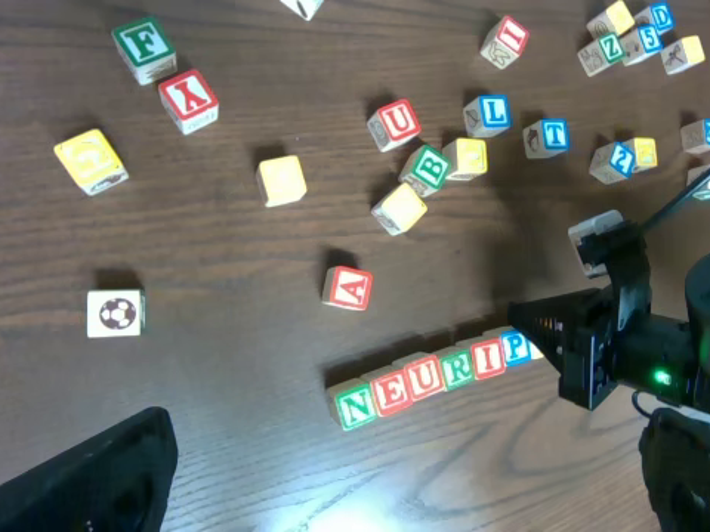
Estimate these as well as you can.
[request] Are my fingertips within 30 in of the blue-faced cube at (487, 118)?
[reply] yes
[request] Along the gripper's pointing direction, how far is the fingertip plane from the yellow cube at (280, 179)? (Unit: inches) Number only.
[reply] 11.1
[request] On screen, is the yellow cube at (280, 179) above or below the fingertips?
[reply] above
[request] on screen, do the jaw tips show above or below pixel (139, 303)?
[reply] below
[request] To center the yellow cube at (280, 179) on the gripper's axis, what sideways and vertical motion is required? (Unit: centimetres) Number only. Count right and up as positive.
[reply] (-9.4, -2.8)
